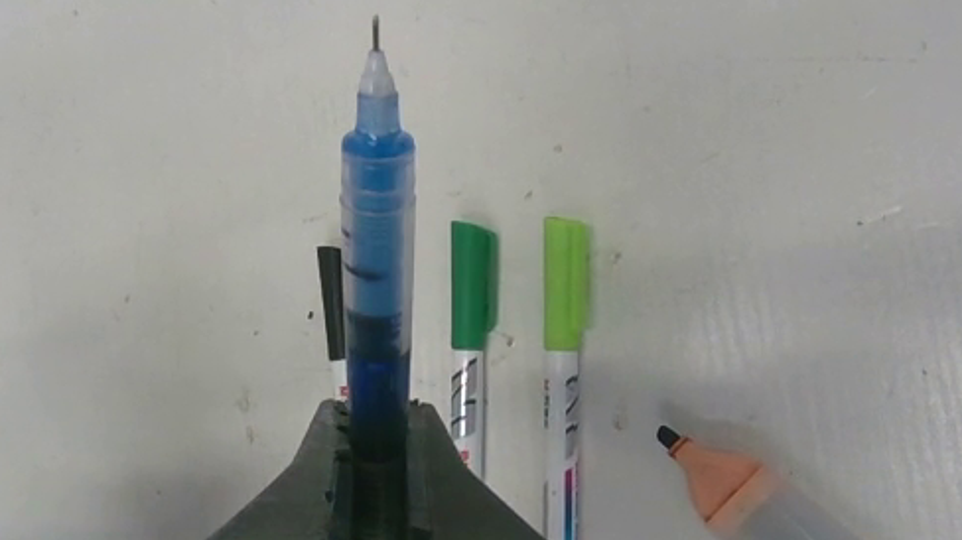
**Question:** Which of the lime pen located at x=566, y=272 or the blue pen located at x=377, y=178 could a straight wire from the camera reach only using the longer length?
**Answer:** the lime pen

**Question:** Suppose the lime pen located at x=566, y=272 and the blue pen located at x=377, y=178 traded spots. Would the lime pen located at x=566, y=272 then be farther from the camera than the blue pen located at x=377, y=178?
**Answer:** no

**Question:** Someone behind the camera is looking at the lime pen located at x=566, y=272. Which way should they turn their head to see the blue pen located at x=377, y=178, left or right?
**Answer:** left

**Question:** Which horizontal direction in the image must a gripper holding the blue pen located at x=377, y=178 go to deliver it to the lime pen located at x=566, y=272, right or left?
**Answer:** right

